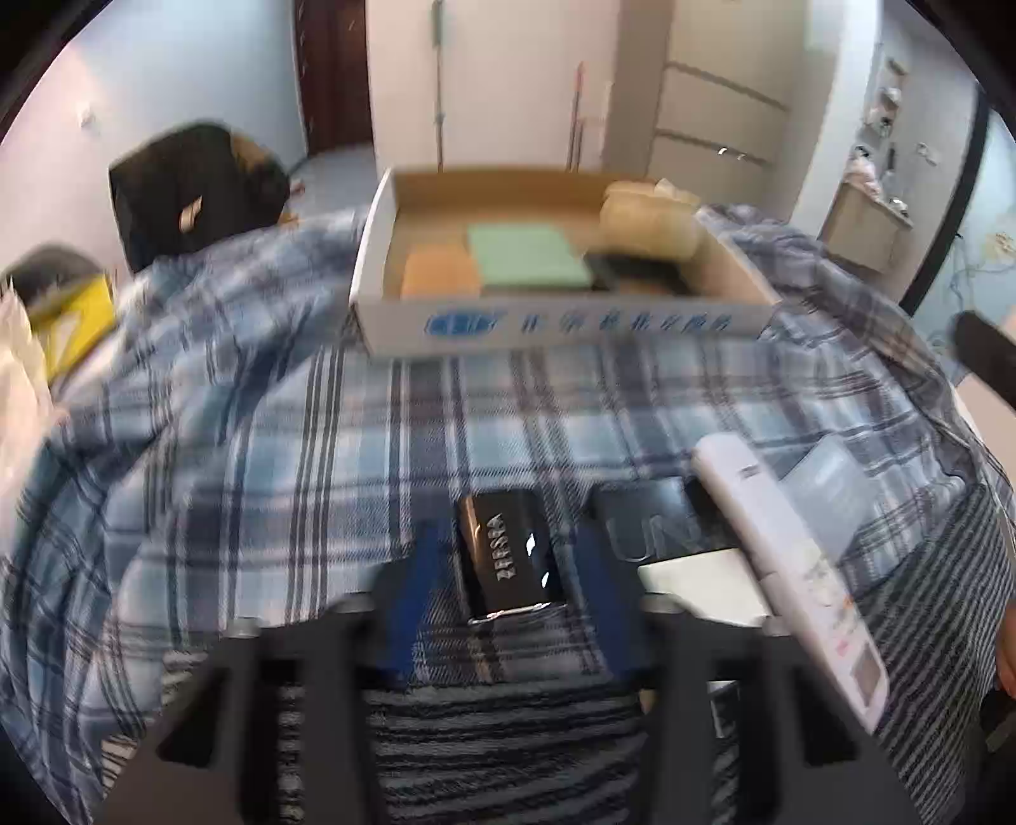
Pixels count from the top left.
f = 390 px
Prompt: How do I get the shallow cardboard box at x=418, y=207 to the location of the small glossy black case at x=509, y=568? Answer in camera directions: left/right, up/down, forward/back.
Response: Right by 0.074 m; down by 0.220 m; back by 0.178 m

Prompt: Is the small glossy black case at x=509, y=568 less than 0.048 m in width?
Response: Yes

